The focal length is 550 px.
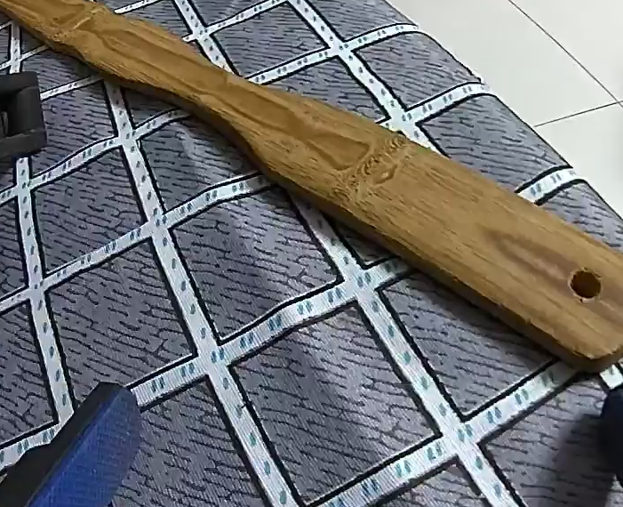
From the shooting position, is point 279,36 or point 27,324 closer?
point 27,324

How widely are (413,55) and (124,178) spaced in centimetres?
10.7

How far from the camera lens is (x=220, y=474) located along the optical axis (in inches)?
4.44

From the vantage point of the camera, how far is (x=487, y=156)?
0.15 meters

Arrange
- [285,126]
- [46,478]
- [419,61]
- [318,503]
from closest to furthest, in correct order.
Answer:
1. [46,478]
2. [318,503]
3. [285,126]
4. [419,61]

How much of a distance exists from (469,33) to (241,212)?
1150 mm

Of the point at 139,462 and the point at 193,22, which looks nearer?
the point at 139,462

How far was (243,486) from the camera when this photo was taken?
0.364ft

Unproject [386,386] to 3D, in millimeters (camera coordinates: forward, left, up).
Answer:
(120, -16, -30)

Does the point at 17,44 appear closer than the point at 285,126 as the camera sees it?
No

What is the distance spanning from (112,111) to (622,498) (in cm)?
19.3

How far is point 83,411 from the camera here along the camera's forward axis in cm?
9.8

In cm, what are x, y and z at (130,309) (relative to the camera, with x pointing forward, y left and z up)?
(13.8, 4.8, -1.5)

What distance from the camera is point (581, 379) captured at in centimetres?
11.5

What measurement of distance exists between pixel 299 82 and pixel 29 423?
0.441ft

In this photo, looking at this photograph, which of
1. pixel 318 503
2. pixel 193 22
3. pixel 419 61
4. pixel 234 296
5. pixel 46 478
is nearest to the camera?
pixel 46 478

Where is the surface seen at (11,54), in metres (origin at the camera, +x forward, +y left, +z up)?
(0.215, 0.142, 0.090)

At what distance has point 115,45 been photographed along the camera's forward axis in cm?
19.4

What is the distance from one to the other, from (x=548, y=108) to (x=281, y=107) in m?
0.97

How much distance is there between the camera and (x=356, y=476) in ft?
0.36

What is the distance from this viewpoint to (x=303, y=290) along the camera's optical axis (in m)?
0.14

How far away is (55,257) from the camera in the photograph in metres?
0.15
